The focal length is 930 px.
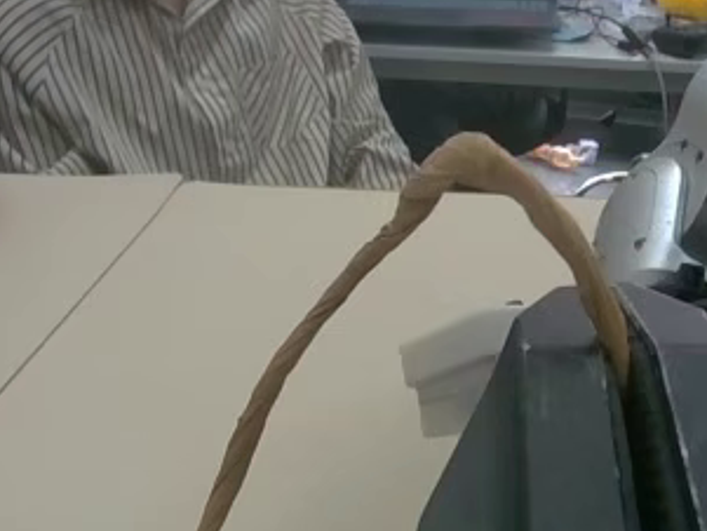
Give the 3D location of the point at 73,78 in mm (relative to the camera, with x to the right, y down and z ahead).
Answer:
(-272, -186, 964)

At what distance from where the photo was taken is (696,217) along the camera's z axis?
0.311 meters

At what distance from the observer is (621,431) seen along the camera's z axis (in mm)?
69

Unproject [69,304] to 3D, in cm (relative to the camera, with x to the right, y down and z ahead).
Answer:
(-16.7, 2.3, 58.9)

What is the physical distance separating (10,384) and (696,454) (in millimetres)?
493

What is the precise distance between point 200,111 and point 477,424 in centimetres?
95.7

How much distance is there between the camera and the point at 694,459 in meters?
0.064

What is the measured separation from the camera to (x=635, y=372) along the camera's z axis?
0.074m

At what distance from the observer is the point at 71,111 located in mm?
954

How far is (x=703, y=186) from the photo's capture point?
0.312 m

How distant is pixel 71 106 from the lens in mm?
954

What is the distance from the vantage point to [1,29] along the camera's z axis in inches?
37.40

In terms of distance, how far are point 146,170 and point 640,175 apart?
0.719m

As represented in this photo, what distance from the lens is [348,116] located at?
1114 mm

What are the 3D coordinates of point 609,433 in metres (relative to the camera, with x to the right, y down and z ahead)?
(0.019, 0.013, 0.067)

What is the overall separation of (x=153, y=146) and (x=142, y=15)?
0.135 metres
